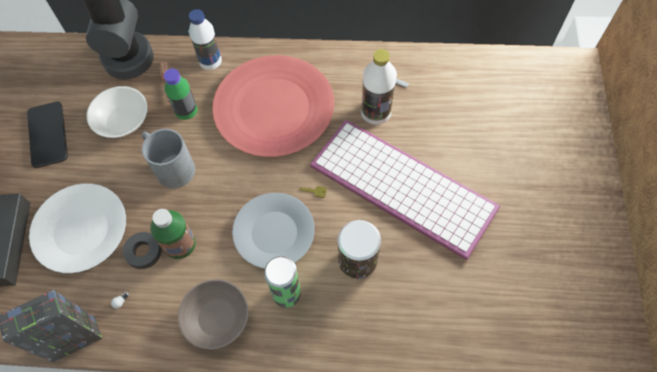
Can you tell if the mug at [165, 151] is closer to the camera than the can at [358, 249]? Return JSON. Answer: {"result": false}
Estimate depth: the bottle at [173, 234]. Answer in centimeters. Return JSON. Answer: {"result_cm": 103.5}
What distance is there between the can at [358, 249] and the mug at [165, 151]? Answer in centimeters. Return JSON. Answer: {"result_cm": 46.5}
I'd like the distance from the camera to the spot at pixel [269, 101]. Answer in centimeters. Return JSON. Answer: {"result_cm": 127.5}
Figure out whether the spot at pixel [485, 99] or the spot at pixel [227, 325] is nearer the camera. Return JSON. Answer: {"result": "spot at pixel [227, 325]"}
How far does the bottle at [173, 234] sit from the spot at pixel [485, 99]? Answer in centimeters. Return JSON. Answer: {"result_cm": 70.8}
